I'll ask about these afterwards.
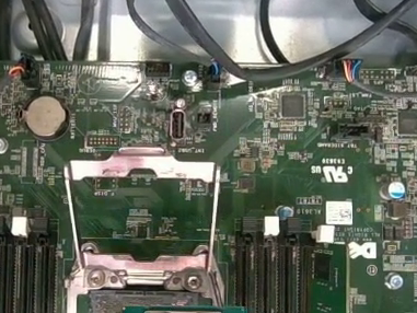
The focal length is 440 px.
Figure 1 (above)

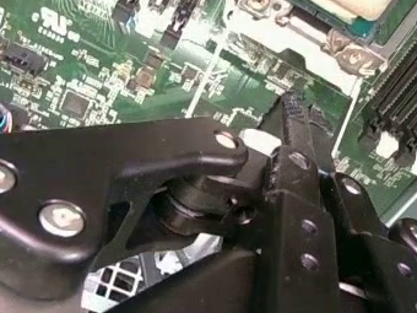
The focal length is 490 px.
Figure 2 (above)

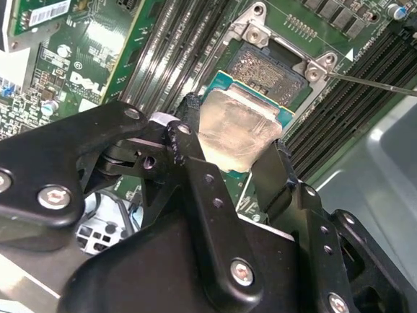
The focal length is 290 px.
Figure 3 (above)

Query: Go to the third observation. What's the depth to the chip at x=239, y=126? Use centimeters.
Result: about 14.2cm
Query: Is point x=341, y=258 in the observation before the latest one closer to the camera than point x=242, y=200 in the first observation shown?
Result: yes
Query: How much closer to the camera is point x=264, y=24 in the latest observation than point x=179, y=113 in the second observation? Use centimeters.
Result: 6.3cm
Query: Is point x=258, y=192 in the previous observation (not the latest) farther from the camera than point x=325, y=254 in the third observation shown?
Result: yes
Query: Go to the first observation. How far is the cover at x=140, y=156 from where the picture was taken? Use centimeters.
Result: about 21.4cm
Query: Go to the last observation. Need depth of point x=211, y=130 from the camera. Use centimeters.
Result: about 14.5cm
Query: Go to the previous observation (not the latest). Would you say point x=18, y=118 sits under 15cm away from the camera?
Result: no
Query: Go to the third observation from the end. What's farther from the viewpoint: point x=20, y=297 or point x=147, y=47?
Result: point x=147, y=47
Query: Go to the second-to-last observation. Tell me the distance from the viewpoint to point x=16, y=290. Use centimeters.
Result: about 6.9cm
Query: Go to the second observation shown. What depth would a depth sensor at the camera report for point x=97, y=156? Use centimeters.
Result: about 8.8cm
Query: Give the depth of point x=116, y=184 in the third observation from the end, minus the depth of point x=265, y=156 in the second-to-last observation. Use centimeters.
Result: 8.2cm
